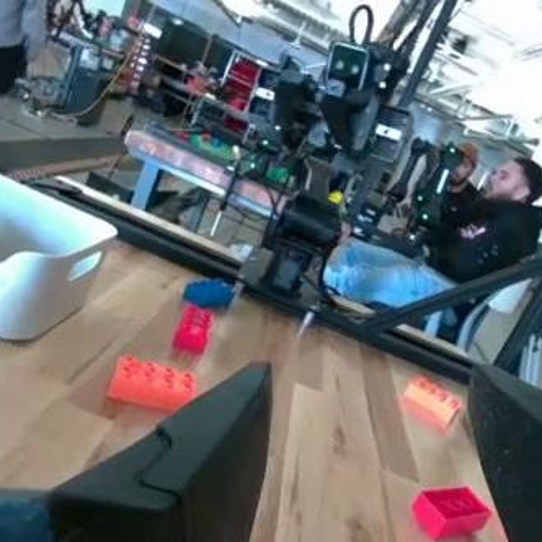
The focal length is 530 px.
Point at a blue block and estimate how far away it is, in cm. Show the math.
Location: (209, 293)
Opposite edges: (183, 293), (232, 293)
Apparent size = 232 - 183 = 49 px
Physical size: about 6.1 cm
Distance from the camera = focal length * physical size / apparent size = 530 * 6.1 / 49 = 66.0 cm
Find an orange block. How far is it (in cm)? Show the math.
Location: (431, 402)
Opposite edges: (407, 387), (454, 417)
Apparent size = sqrt((454 - 407)^2 + (417 - 387)^2) = 56 px
Physical size: about 6.6 cm
Distance from the camera = focal length * physical size / apparent size = 530 * 6.6 / 56 = 62.5 cm
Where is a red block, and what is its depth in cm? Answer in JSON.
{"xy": [449, 511], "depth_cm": 42.6}
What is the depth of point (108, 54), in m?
4.240
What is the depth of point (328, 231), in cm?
71.2
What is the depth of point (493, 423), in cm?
9.5
